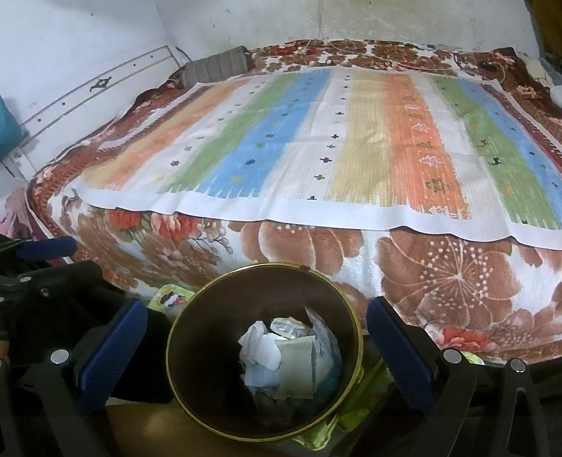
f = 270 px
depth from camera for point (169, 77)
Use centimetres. 134.3 cm.
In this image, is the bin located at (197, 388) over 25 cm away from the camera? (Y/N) Y.
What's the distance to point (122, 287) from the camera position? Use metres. 0.801 m.
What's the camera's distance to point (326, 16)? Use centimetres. 104.6 cm.
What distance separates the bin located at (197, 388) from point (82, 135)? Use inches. 47.3 in.
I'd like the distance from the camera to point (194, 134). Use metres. 0.672 m.
